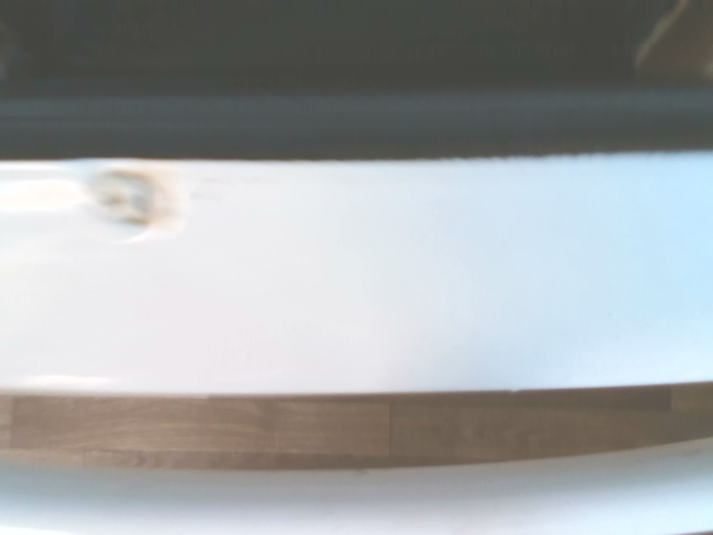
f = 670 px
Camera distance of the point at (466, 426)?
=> 836 mm
